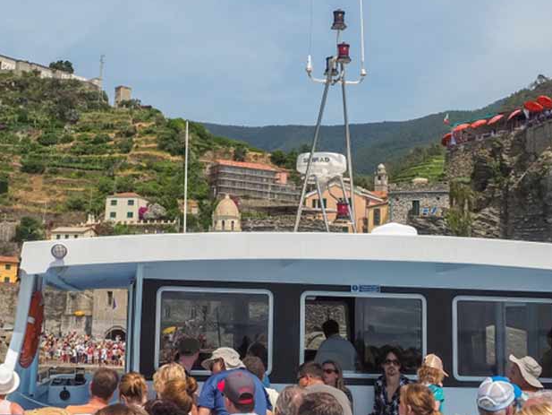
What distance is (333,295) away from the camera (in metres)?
8.44

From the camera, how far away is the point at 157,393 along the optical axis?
5506mm

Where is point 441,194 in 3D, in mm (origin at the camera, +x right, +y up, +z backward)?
(12240, 901, -63093)

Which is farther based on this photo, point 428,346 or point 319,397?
point 428,346

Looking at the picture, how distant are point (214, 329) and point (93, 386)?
250 cm

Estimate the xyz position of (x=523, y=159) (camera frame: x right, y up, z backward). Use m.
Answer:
(14.01, 2.72, -48.49)

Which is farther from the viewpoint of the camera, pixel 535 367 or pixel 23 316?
pixel 23 316

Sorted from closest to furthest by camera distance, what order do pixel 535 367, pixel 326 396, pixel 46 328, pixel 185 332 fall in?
pixel 326 396, pixel 535 367, pixel 185 332, pixel 46 328

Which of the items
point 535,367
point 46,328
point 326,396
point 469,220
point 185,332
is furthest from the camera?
point 46,328

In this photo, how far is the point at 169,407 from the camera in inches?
141

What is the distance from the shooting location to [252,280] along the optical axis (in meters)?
8.33

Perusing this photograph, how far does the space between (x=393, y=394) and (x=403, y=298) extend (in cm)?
103

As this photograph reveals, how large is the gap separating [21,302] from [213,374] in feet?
8.95

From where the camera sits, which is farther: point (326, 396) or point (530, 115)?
point (530, 115)

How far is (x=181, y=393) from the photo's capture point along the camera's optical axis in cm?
508

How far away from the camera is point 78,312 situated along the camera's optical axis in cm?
6096

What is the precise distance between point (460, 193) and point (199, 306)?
45.4m

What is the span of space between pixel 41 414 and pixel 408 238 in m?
5.99

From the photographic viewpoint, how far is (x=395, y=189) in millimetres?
66076

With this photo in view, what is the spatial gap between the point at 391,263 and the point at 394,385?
46.2 inches

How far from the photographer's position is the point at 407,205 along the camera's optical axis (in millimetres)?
64707

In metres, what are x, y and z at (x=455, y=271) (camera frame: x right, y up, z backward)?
(1.80, -0.64, -8.50)

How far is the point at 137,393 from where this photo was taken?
5.73 m
